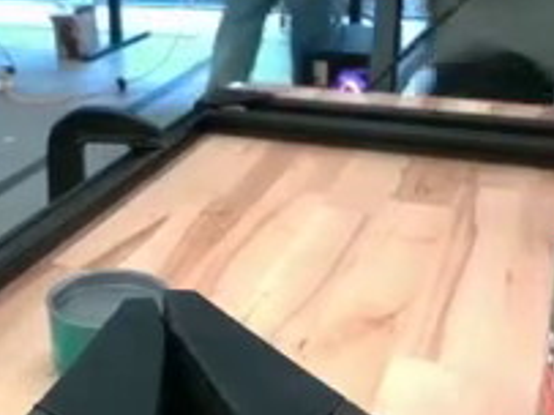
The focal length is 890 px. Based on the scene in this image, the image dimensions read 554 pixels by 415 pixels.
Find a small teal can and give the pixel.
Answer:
(99,320)

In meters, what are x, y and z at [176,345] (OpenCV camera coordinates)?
(-0.011, 0.014, 0.091)

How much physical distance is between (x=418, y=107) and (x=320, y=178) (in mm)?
190

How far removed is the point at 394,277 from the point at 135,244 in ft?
0.547

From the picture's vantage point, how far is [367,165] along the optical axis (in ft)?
2.497

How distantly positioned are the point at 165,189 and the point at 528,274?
26.5cm

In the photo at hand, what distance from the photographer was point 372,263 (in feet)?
1.922

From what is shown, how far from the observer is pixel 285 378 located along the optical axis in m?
0.083

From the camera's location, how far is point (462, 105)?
89.6 cm

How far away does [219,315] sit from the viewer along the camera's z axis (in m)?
0.101

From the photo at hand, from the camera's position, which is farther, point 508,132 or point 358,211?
point 508,132

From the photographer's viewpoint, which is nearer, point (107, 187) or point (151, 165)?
point (107, 187)

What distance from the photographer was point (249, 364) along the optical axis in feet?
0.282

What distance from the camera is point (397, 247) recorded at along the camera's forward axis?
2.001 feet

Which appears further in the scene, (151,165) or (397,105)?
(397,105)

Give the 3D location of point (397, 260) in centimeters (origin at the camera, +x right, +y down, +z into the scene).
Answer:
(7.2, 3.3, 59.2)

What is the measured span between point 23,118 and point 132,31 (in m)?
1.549

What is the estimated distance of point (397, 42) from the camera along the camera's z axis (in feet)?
7.370
